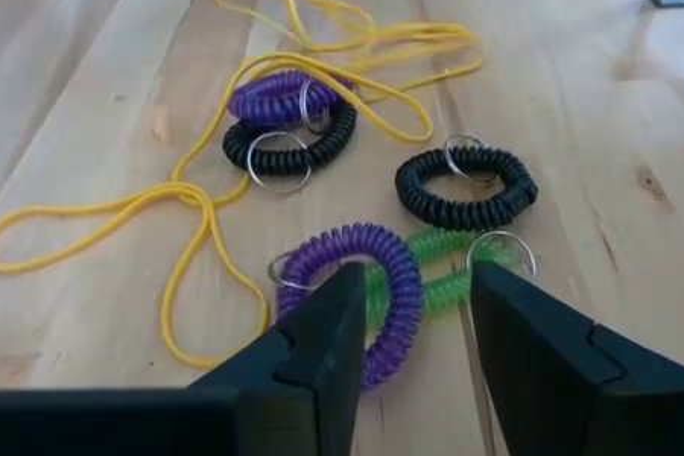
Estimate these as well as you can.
how far ahead of the gripper tips is the black coil at (464,187) along its axis
about 3.5 inches
Tell me whether the black coil at (464,187) sits left of the fingers. Yes or no?
no
From where the fingers are now, what move reaches the purple coil at (402,294)? Give all three directions.
left 0.2 inches, then down 0.7 inches, then forward 1.2 inches
Does reaching the green coil at (447,263) mean moving the hand left or right?
right
Moving forward 4 inches along where it's aimed, does the hand stay short of the green coil at (447,263)? Yes or no?
no
